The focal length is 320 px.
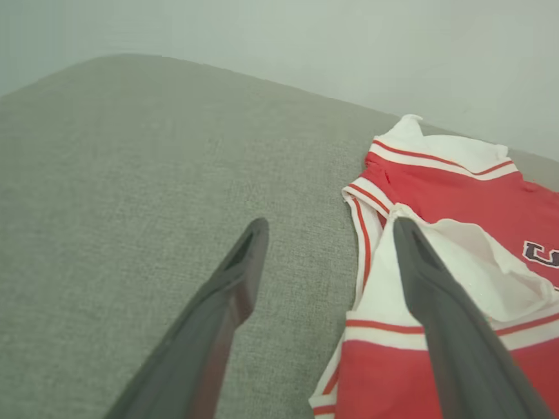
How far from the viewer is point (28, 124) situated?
276 mm

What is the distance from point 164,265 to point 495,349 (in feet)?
0.560

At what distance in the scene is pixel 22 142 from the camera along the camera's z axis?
255 millimetres

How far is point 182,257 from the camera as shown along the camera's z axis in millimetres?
193

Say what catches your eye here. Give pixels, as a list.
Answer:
- white sleeve (469, 278)

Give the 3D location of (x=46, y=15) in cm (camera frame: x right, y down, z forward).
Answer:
(-40.8, -34.0, 59.6)

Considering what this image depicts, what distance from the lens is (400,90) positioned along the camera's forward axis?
0.565m

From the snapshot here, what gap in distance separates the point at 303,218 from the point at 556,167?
413 millimetres

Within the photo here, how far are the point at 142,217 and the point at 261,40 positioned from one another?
46.5 centimetres

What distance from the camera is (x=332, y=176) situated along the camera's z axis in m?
0.263

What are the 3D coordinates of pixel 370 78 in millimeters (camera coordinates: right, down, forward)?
(167, -242, 564)

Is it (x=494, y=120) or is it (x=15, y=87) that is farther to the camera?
(x=15, y=87)

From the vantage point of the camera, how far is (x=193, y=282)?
18.2 centimetres

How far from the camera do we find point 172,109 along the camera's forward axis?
0.316m

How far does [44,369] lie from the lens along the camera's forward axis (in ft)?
0.480

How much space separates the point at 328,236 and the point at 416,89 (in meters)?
0.477

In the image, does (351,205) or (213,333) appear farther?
(351,205)

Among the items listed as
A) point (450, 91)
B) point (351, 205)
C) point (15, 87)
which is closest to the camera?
point (351, 205)
